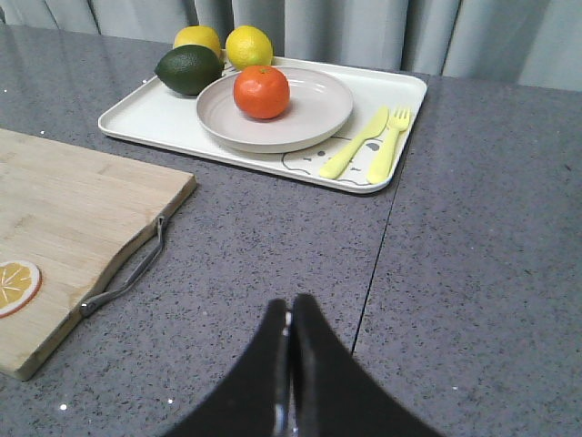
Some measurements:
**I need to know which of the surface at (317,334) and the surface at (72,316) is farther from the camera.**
The surface at (72,316).

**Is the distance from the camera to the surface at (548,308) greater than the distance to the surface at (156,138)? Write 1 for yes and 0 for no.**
0

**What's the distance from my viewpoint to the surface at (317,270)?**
About 39.2 centimetres.

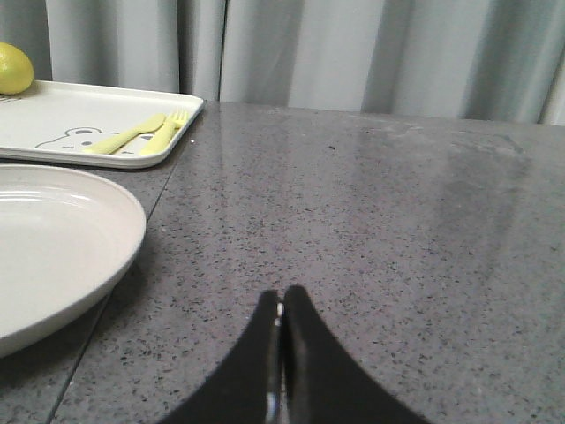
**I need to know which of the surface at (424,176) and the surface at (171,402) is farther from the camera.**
The surface at (424,176).

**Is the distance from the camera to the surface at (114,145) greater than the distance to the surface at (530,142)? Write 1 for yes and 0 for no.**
0

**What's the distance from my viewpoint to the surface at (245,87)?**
About 68.1 centimetres.

